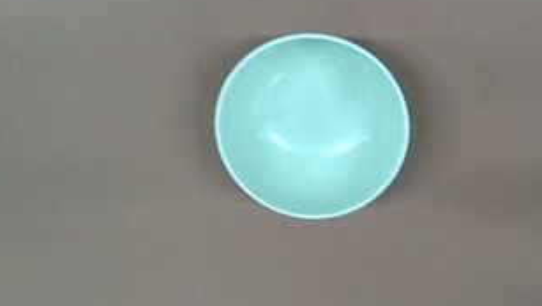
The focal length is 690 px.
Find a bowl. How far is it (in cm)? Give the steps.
Position in the image: (309, 112)
Opposite edges: (216, 126), (408, 126)
Span in pixels = 408 - 216 = 192 px
Actual span ~ 13.8 cm
Distance = focal length * actual span / span in pixels = 690 * 13.8 / 192 = 49.6 cm
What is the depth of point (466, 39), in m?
0.508
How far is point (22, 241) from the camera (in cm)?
56.9
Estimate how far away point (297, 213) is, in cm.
50.1
